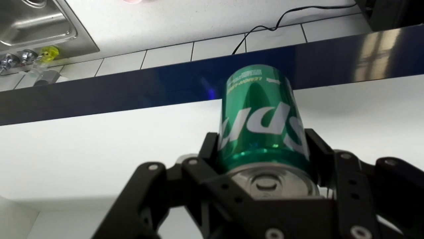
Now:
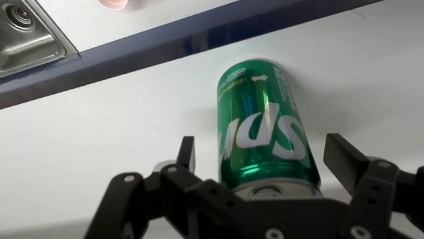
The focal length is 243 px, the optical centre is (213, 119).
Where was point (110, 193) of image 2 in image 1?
on the gripper
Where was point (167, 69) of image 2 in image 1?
[195, 107]
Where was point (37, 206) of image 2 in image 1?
[67, 183]
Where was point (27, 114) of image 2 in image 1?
[82, 123]
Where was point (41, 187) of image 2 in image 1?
[75, 170]
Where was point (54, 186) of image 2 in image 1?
[86, 171]
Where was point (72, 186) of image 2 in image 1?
[100, 172]
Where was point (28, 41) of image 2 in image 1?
[38, 16]
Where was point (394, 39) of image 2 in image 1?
[355, 105]
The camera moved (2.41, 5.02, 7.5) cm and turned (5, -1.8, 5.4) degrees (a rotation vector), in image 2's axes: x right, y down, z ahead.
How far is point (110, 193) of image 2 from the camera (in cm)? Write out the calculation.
Same point in image 1: it moves with the camera, so can't triangulate
Estimated depth ≈ 9.9 cm
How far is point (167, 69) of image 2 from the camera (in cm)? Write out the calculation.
Same point in image 1: (195, 107)
Lens distortion: small
Corrected for the turn = (195, 107) rotated by (-5, 1.8, -5.4) degrees = (203, 130)
Parallax in y = 130 − 69 = 61 px
Pixels from centre = 130 − 119 = 11 px
Depth = (focal length × move down − pixels from centre × move ahead) ÷ parallax = (243 × 5.02 − 11 × 7.5) ÷ 61 = (1219.86 − 82.5) ÷ 61 = 1137.36 ÷ 61 = 18.6 cm
